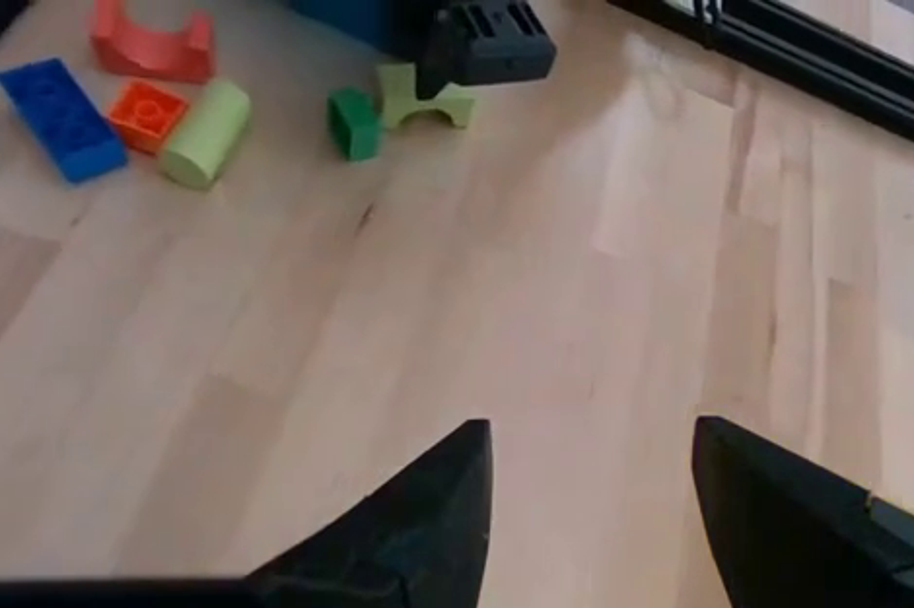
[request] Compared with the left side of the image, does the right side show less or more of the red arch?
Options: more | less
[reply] less
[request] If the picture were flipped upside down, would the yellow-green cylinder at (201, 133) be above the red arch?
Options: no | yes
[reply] yes
